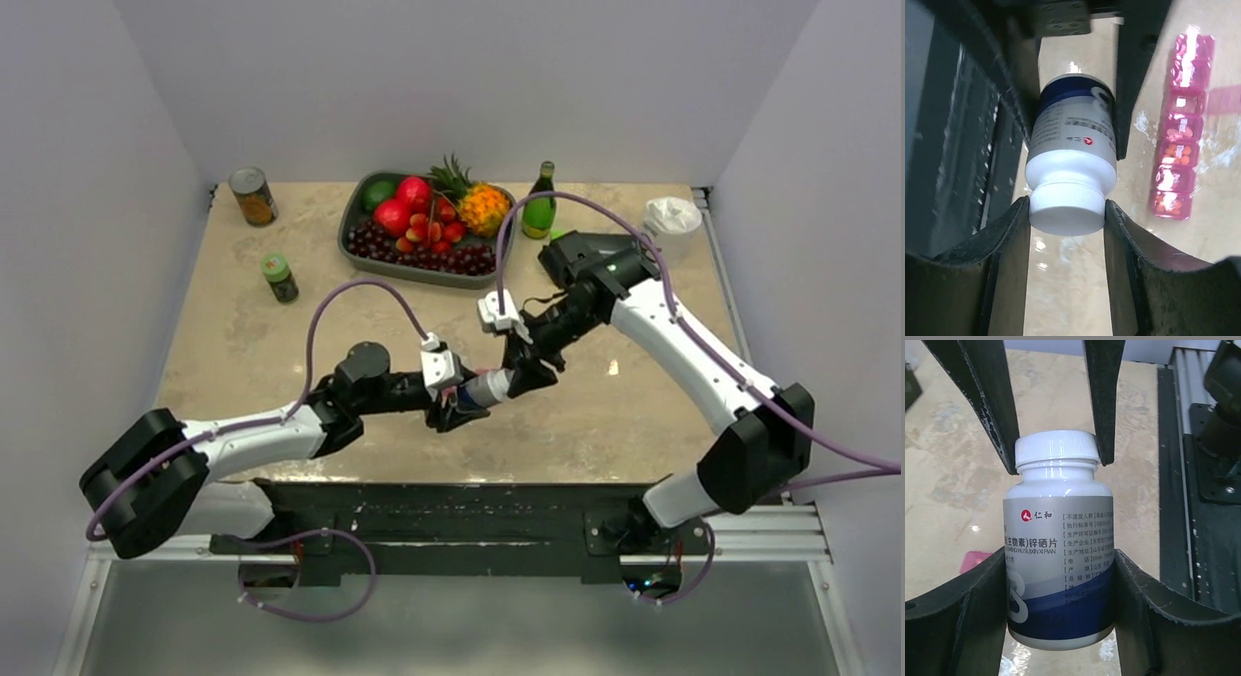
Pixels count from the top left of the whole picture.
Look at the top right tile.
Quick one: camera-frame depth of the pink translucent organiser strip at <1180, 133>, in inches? Maybe 11.7 in.
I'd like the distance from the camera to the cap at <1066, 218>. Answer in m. It's roughly 0.134 m from the lens.
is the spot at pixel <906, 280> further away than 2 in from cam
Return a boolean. false
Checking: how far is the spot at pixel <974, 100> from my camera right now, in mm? Estimated at 357 mm.
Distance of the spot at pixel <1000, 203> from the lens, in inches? Roughly 14.0 in from the viewpoint.
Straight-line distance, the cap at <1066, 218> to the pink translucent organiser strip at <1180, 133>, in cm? About 21.1 cm apart.
